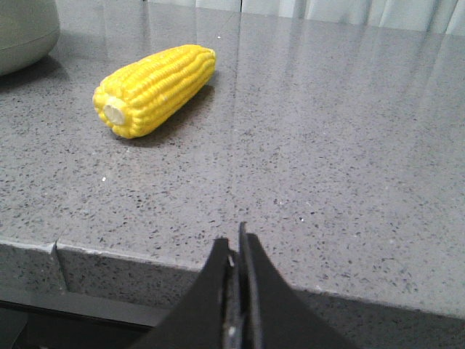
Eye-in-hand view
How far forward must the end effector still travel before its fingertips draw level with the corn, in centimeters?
around 15.3 cm
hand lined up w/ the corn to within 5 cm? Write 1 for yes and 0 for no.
0
